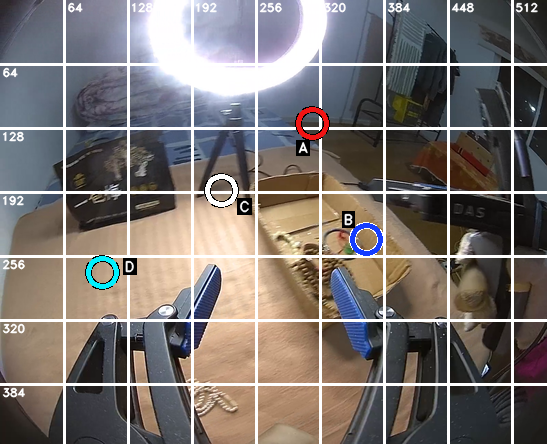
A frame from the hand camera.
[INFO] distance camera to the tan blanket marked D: 256 mm
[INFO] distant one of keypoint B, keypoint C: keypoint C
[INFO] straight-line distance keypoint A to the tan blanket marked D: 2032 mm
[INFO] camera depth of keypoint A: 1897 mm
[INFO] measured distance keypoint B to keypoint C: 311 mm
